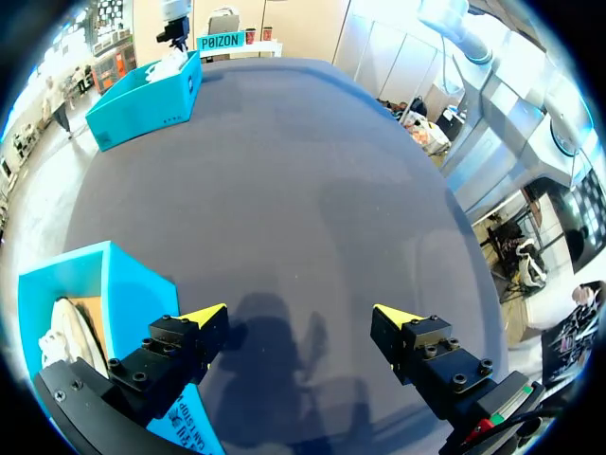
<question>Guess how far the point at 314,110 is from the lens. In centimetres, please.</question>
<answer>48 cm, roughly.</answer>
<question>I'm trying to figure out how much farther back the point at 204,100 is than the point at 181,85. Any idea? In centimetres, please.</question>
<answer>The point at 204,100 is farther by 15 cm.</answer>
<question>Tell me how far into the scene the point at 364,365 sits, measured from the camera. In centimetres, please.</question>
<answer>Its depth is about 22 cm.</answer>
<question>Which is more close to camera, the point at 321,205 or the point at 354,367?</question>
<answer>The point at 354,367, by the look of it.</answer>
<question>23 cm — is the point at 261,208 closer than that to the camera?</question>
<answer>no</answer>
